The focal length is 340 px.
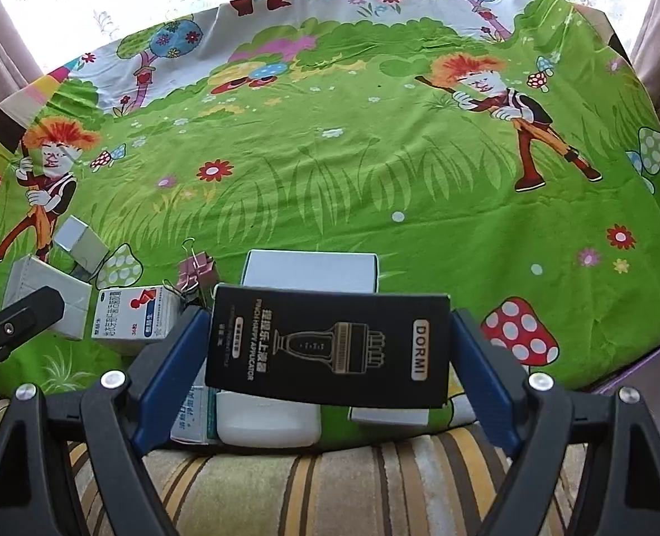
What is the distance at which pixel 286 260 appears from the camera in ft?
0.710

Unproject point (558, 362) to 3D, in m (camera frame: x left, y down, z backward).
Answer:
(-0.158, 0.072, -0.196)

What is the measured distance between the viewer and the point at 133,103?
0.437m

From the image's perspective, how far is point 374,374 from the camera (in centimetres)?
10.0

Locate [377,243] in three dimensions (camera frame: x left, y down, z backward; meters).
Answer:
(-0.037, -0.018, -0.262)

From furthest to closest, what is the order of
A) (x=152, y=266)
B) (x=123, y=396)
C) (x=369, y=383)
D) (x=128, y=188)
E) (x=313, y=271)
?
(x=128, y=188) → (x=152, y=266) → (x=313, y=271) → (x=369, y=383) → (x=123, y=396)

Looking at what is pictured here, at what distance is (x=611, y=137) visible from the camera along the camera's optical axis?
0.864 ft

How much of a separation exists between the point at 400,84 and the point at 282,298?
35.9cm

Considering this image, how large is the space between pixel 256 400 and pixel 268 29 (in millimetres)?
541

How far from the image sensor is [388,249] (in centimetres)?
25.8

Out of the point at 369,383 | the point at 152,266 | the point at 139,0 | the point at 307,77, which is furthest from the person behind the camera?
the point at 139,0

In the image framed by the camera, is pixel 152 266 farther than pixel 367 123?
No

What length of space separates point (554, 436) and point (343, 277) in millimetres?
159

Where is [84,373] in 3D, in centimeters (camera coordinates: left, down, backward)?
(20.8, 10.0, -23.0)

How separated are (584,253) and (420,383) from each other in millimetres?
232

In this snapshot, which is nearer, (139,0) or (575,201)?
(575,201)

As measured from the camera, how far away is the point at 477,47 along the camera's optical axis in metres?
0.392

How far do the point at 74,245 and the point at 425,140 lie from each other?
34.8cm

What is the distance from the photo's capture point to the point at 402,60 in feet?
1.293

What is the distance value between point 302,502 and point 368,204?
225 mm

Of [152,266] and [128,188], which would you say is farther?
[128,188]

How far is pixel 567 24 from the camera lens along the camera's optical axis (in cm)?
28.8

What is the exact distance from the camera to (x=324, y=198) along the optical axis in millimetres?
289
